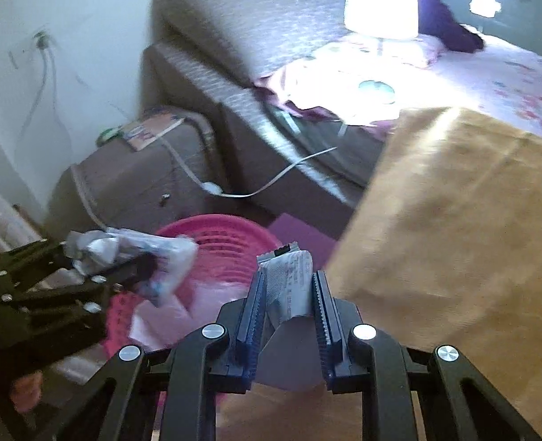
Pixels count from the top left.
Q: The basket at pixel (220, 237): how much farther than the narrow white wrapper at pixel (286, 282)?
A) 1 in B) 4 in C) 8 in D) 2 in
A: C
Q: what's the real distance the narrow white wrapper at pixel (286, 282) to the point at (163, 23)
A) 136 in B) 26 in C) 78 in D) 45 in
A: D
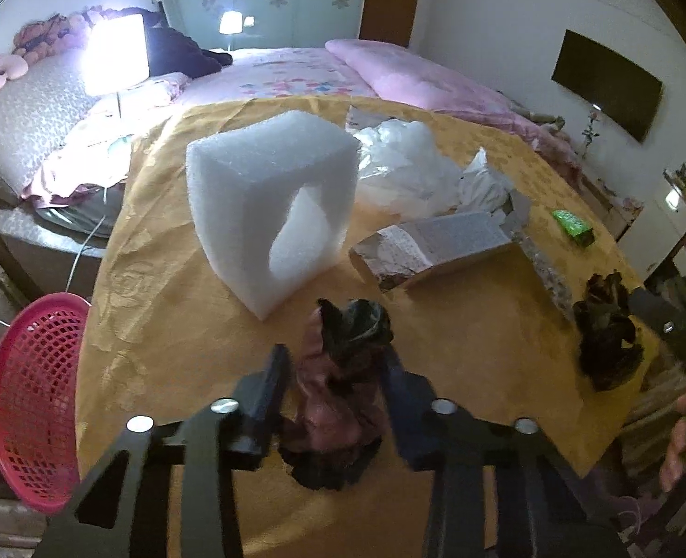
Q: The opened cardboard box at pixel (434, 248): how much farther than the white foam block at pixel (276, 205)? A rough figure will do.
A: 2 in.
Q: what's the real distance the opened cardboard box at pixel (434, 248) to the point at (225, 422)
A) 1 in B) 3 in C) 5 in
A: C
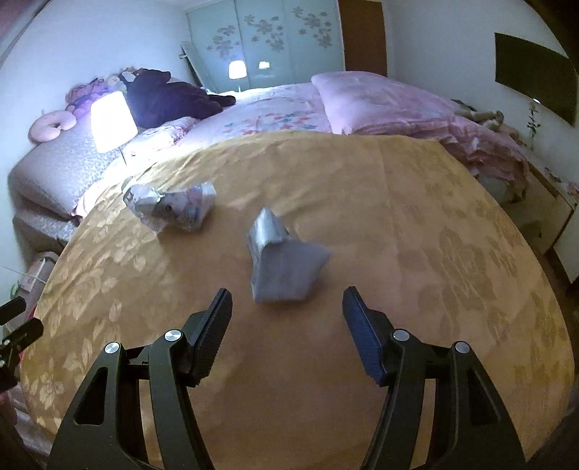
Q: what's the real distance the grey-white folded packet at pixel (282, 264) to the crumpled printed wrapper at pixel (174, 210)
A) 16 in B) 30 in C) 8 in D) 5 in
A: D
